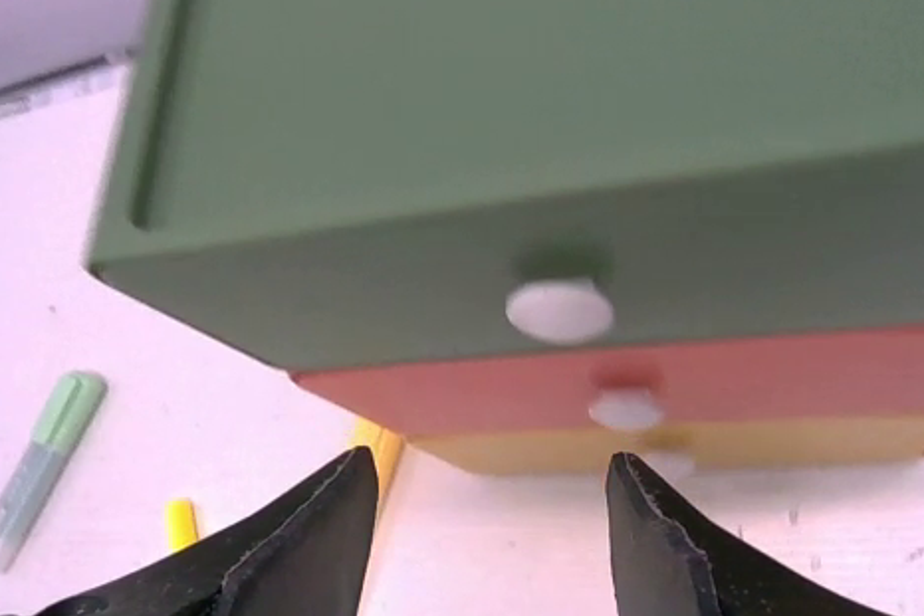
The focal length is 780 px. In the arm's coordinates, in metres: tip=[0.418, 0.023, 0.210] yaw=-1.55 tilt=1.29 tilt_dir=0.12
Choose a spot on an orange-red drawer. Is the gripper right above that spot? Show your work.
Orange-red drawer: pixel (881, 373)
Spot straight below the gripper: (659, 593)
Error right in the picture ~ 0.081 m
Error up in the picture ~ 0.037 m
Picture right, in the arm's axes = (cos(yaw), sin(yaw)) = (cos(-1.55), sin(-1.55)) = (0.021, -1.000)
Picture up, in the arm's axes = (-sin(yaw), cos(yaw)) = (1.000, 0.021)
Move = error right * picture right + error up * picture up = 0.081 * (0.021, -1.000) + 0.037 * (1.000, 0.021) = (0.039, -0.080) m
New position = tip + move = (0.418, 0.023) + (0.039, -0.080) = (0.457, -0.057) m
Distance to move = sqrt(0.039**2 + (-0.080)**2) = 0.089 m
Lined up (within 0.02 m)? 0.089 >= 0.02, so no
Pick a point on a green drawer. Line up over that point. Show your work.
Green drawer: pixel (762, 115)
Spot straight below the gripper: (659, 593)
Error right in the picture ~ 0.057 m
Error up in the picture ~ 0.044 m
Picture right, in the arm's axes = (cos(yaw), sin(yaw)) = (cos(-1.55), sin(-1.55)) = (0.021, -1.000)
Picture up, in the arm's axes = (-sin(yaw), cos(yaw)) = (1.000, 0.021)
Move = error right * picture right + error up * picture up = 0.057 * (0.021, -1.000) + 0.044 * (1.000, 0.021) = (0.045, -0.056) m
New position = tip + move = (0.418, 0.023) + (0.045, -0.056) = (0.463, -0.033) m
Distance to move = sqrt(0.045**2 + (-0.056)**2) = 0.072 m
Lined up before the move (within 0.02 m)? 0.072 >= 0.02, so no
